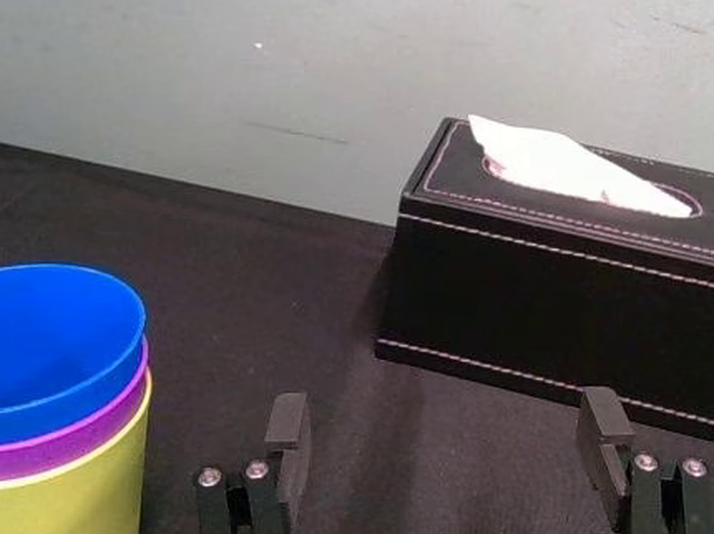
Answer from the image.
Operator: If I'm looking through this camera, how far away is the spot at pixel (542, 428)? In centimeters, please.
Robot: 31.3 centimetres
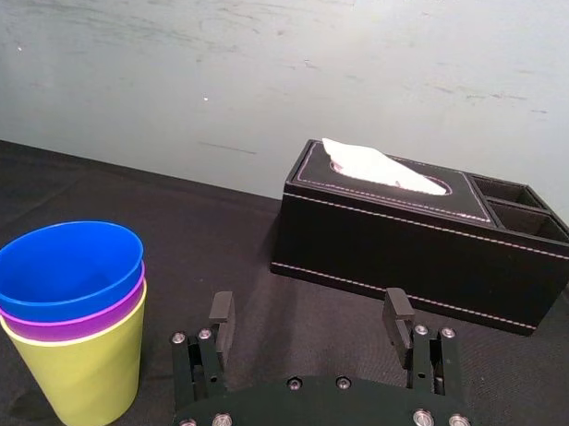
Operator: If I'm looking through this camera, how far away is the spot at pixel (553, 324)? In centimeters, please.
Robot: 33.9 centimetres
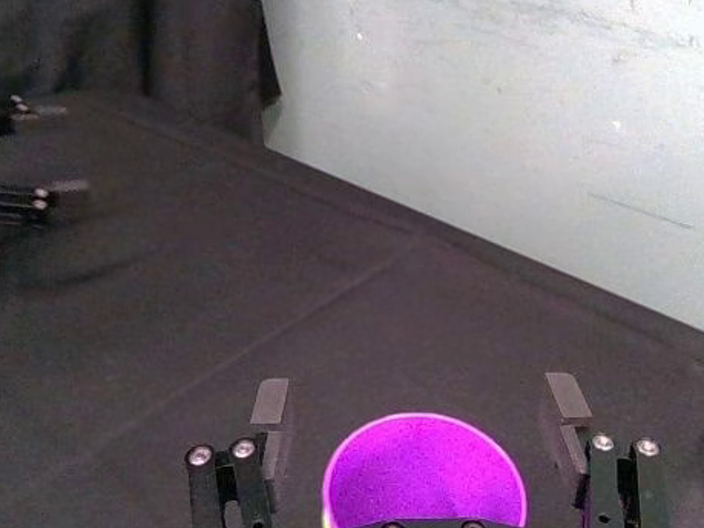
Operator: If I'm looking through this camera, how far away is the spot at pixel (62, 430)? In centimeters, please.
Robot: 33.0 centimetres
